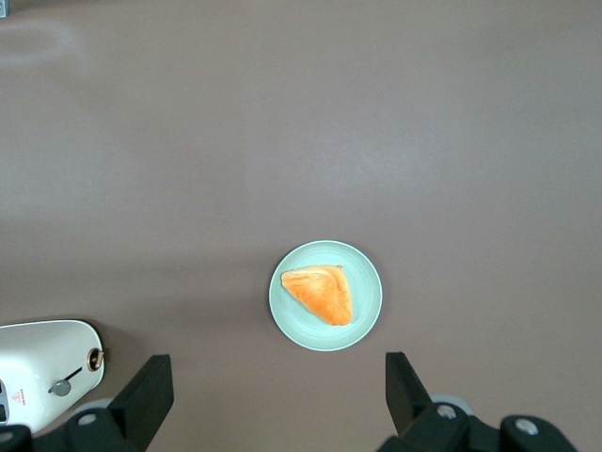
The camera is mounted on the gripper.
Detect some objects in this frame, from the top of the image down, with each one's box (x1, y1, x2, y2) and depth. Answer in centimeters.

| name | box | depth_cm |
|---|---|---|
| light green plate | [269, 240, 382, 351] | 65.0 |
| triangular bread pastry | [281, 266, 353, 326] | 61.2 |
| white appliance | [0, 320, 104, 433] | 52.7 |

